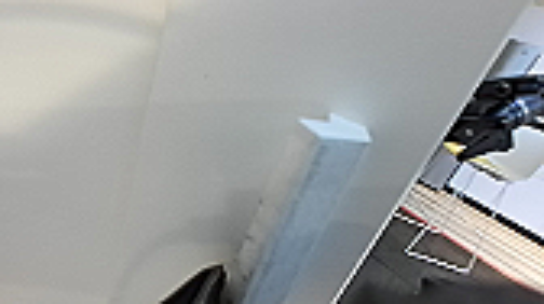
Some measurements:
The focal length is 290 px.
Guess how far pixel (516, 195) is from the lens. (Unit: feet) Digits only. 9.8
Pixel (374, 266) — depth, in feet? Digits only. 6.2
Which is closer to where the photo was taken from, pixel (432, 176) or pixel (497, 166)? pixel (497, 166)
